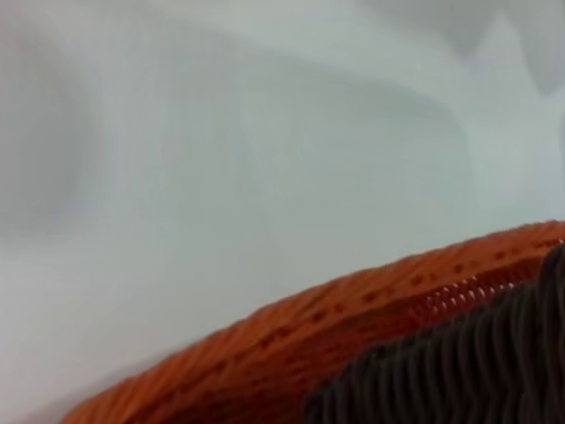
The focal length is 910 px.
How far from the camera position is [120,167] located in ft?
1.145

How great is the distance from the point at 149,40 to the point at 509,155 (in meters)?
0.248

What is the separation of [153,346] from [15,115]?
0.322ft

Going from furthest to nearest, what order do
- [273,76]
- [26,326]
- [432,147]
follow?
[432,147]
[273,76]
[26,326]

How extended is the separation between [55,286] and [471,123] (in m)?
0.263

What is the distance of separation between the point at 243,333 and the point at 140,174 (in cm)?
10.4

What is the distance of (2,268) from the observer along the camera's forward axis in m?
0.316

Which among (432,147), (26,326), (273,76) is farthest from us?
(432,147)

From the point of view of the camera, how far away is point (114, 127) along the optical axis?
1.143 ft

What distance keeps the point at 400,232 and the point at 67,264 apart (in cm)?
18.4

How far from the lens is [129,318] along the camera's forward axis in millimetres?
348

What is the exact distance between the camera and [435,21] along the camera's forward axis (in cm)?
48.2

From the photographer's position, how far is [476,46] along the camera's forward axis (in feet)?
1.660

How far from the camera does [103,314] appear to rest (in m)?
0.341

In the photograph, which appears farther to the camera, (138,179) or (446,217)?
(446,217)

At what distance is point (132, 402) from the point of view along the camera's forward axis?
241mm

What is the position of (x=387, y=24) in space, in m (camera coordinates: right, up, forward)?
(0.051, 0.092, 0.455)

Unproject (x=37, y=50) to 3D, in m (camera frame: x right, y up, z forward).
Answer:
(-0.084, 0.055, 0.330)

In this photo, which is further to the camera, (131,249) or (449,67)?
(449,67)

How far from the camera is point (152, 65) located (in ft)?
1.185

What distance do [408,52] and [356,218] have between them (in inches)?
3.67

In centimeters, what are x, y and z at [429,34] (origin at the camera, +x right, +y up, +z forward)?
(7.6, 9.2, 47.9)
